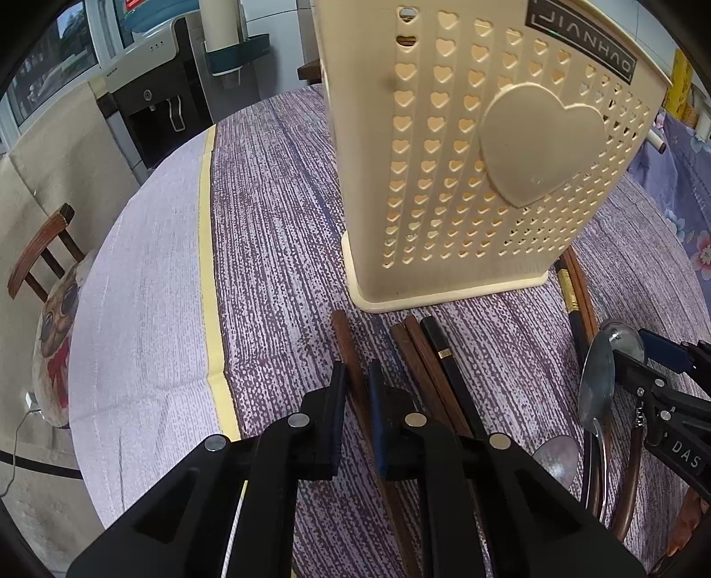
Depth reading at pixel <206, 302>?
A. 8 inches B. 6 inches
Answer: B
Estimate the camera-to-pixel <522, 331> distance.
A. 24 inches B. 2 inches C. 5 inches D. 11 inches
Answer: C
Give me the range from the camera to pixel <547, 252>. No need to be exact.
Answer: 5 inches.
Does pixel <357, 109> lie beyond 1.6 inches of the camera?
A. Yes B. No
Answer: A
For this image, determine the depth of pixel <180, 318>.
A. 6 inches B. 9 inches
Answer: A
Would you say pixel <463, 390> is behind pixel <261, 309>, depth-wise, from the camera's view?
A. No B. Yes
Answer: A
